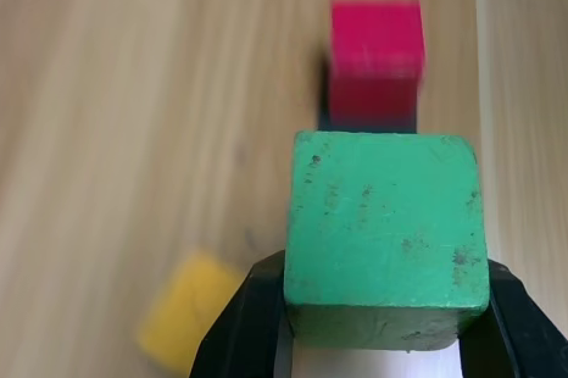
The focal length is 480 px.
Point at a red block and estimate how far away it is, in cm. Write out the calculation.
Location: (379, 54)
Edge pixels: (332, 60), (424, 60)
Span in pixels = 424 − 332 = 92 px
Real span ≈ 3.9 cm
Distance from the camera = focal length × real span ÷ span in pixels = 480 × 3.9 ÷ 92 = 20.3 cm
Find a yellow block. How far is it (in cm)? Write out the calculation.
Location: (202, 285)
Edge pixels: (158, 362), (216, 261)
Span in pixels = √((216 − 158)² + (362 − 261)²) = 116 px
Real span ≈ 3.8 cm
Distance from the camera = focal length × real span ÷ span in pixels = 480 × 3.8 ÷ 116 = 15.7 cm
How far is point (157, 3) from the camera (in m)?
0.26
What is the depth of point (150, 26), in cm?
25.2
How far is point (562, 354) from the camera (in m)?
0.08
